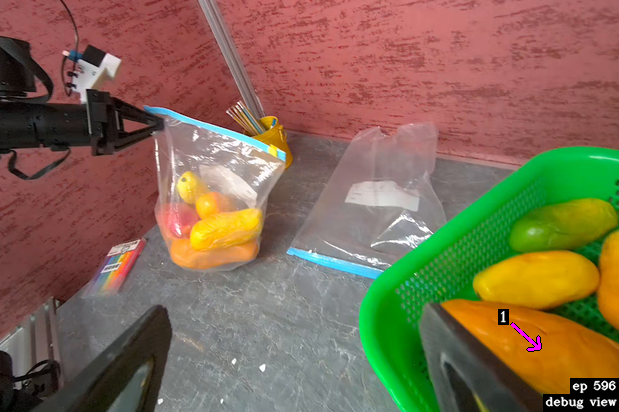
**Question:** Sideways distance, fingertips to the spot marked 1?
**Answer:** Right 0.213 m

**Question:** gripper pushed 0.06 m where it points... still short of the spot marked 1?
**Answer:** Yes

